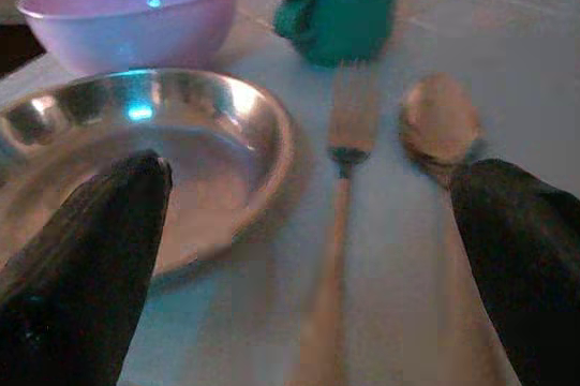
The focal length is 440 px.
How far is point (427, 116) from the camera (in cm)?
21.8
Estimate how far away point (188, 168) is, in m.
0.208
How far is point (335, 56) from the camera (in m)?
0.296
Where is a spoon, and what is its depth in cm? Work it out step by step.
Position in the image: (441, 131)
Endpoints: (406, 95), (473, 154)
Size in the image = √((473 - 406)² + (154 - 95)²) = 89 px
True size ≈ 4.6 cm
Depth = focal length · true size / size in the image = 440 · 4.6 / 89 = 22.7 cm
